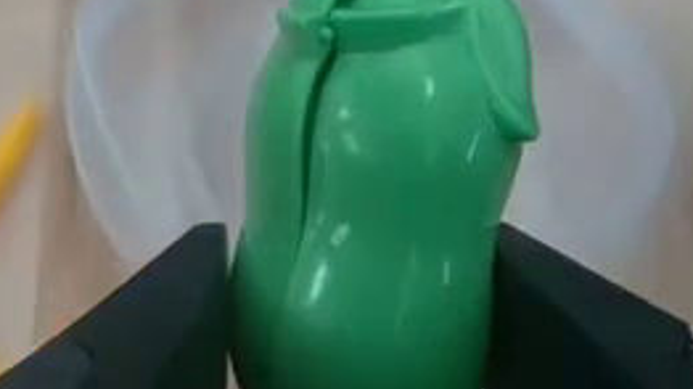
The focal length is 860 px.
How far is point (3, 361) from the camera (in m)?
0.259
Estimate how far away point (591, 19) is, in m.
0.343
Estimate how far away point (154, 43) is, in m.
0.330
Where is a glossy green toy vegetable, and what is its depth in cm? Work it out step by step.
Location: (392, 115)
Edges: (245, 232), (490, 256)
Apparent span = sqrt((490 - 245)**2 + (256 - 232)**2) = 246 px
Physical span ~ 2.5 cm
Depth = focal length * physical span / apparent span = 860 * 2.5 / 246 = 8.7 cm
